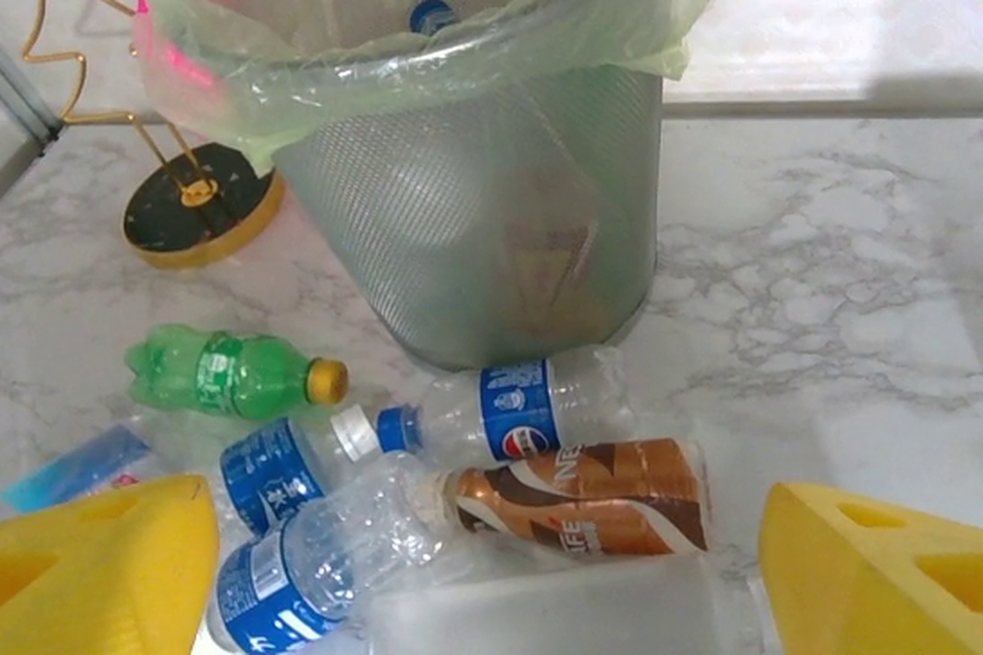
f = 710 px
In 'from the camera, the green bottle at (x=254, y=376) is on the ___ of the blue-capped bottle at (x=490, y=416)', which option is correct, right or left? left
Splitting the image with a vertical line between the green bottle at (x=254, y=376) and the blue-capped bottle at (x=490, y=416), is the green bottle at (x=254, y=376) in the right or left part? left
